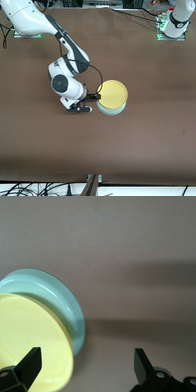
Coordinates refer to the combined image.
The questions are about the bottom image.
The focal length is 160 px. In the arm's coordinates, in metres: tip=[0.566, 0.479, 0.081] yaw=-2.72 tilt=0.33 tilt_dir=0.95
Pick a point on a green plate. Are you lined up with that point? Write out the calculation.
Green plate: pixel (64, 303)
Where the gripper would land: (106, 321)
Gap right in the image ≈ -0.059 m
Gap up in the image ≈ 0.028 m
Image right, in the arm's axes = (cos(yaw), sin(yaw)) = (cos(-2.72), sin(-2.72)) = (-0.912, -0.409)
Image up, in the arm's axes = (-sin(yaw), cos(yaw)) = (0.409, -0.912)
Move = gap right × image right + gap up × image up = -0.059 × (-0.912, -0.409) + 0.028 × (0.409, -0.912) = (0.065, -0.001) m
Goal = tip + move = (0.566, 0.479) + (0.065, -0.001) = (0.631, 0.478) m
Length of the move = √(0.065² + (-0.001)²) = 0.065 m
Lined up (within 0.02 m)? 0.065 ≥ 0.02, so no
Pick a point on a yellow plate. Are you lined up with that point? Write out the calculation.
Yellow plate: pixel (18, 339)
Where the gripper would land: (106, 321)
Gap right in the image ≈ -0.156 m
Gap up in the image ≈ -0.045 m
Image right, in the arm's axes = (cos(yaw), sin(yaw)) = (cos(-2.72), sin(-2.72)) = (-0.912, -0.409)
Image up, in the arm's axes = (-sin(yaw), cos(yaw)) = (0.409, -0.912)
Move = gap right × image right + gap up × image up = -0.156 × (-0.912, -0.409) + (-0.045) × (0.409, -0.912) = (0.124, 0.105) m
Goal = tip + move = (0.566, 0.479) + (0.124, 0.105) = (0.690, 0.584) m
Length of the move = √(0.124² + 0.105²) = 0.162 m
Lined up (within 0.02 m)? 0.162 ≥ 0.02, so no
